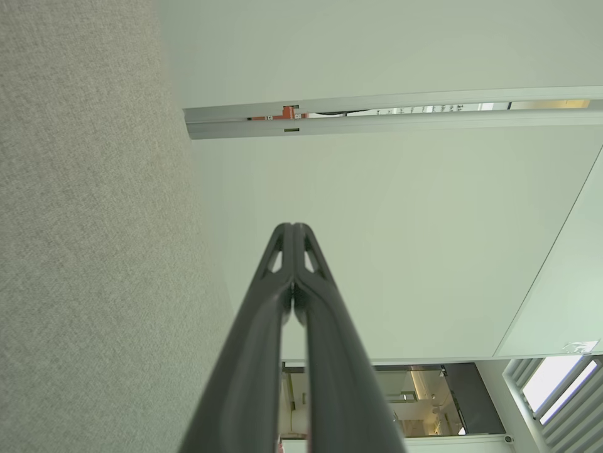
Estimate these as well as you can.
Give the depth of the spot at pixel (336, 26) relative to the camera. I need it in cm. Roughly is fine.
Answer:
Around 59 centimeters.
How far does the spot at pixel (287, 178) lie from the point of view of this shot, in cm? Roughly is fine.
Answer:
Around 78 centimeters.
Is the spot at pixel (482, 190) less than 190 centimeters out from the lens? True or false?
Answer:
True.
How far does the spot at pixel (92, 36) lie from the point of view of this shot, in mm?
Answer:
Around 194 millimeters.
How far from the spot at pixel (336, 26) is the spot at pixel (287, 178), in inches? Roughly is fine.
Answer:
Around 14 inches.
